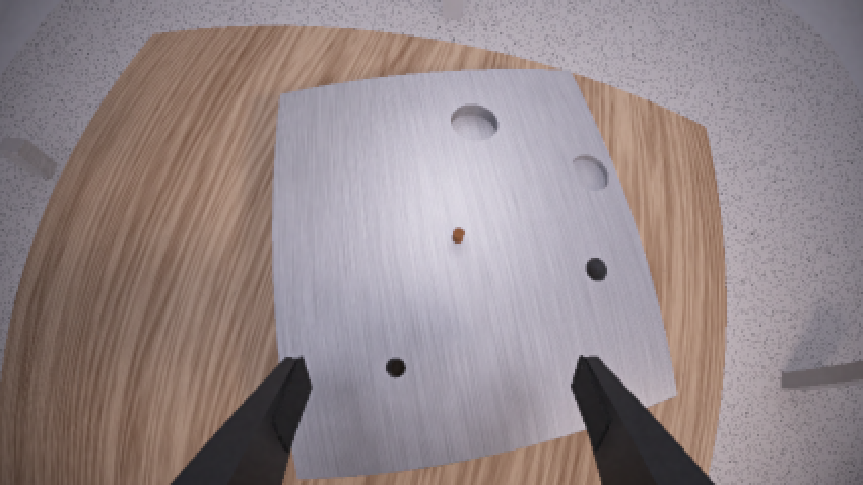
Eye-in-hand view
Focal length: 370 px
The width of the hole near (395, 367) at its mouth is 0.9 cm.
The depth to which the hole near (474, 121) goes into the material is 0.9 cm.
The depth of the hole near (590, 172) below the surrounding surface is 0.5 cm.
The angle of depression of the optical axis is 70 degrees.
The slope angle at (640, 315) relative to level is 0 degrees.
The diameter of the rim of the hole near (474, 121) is 2.7 cm.
